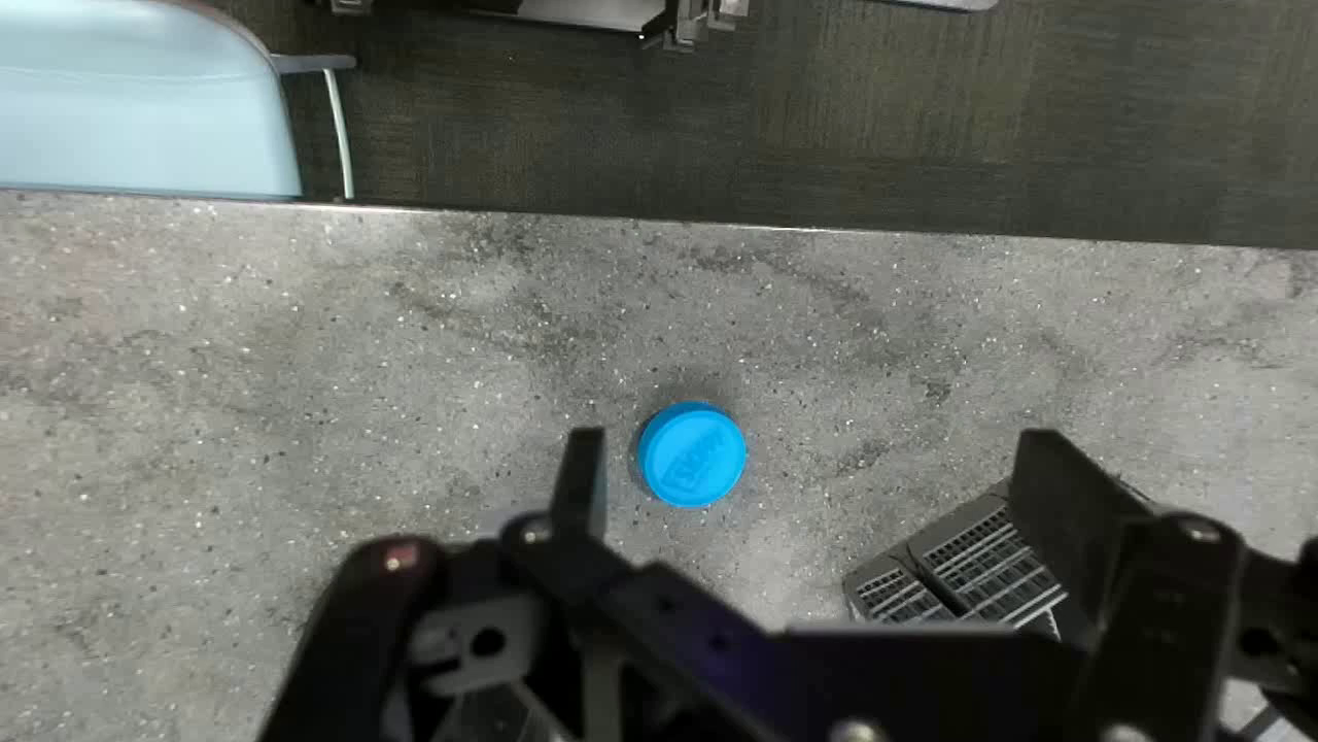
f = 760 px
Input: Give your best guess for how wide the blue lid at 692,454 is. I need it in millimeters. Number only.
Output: 74
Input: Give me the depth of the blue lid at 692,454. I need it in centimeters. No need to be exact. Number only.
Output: 52
